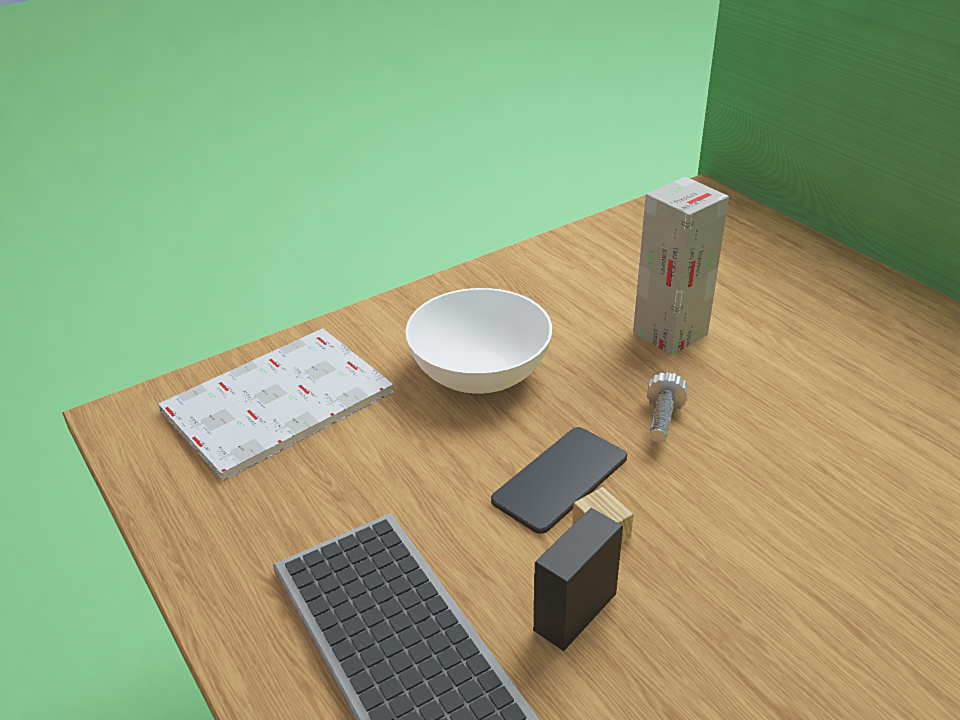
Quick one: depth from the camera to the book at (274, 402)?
The camera is separated from the book at (274, 402) by 112.5 centimeters.

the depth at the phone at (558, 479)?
The camera sees the phone at (558, 479) at a depth of 101.8 centimeters.

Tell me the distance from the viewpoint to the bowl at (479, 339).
The bowl at (479, 339) sits 122.2 centimeters from the camera.

